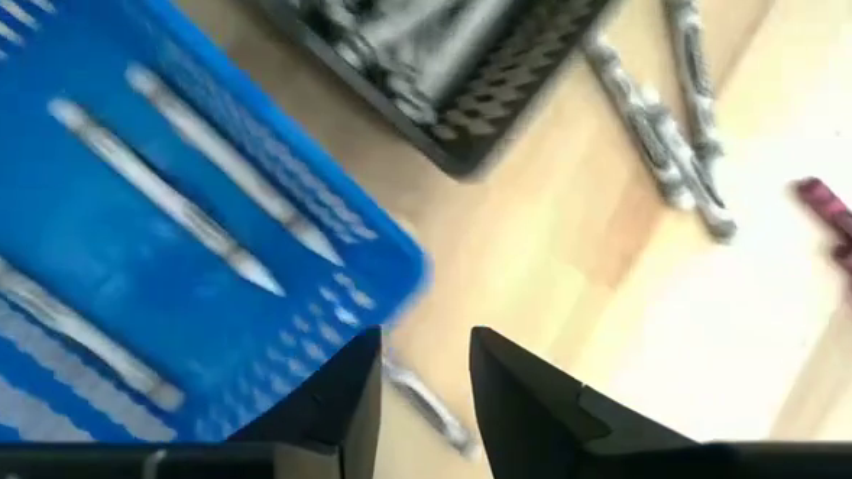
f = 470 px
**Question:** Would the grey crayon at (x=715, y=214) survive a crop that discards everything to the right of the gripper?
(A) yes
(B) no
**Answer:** (B) no

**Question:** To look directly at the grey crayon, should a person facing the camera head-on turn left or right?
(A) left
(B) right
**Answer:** (A) left

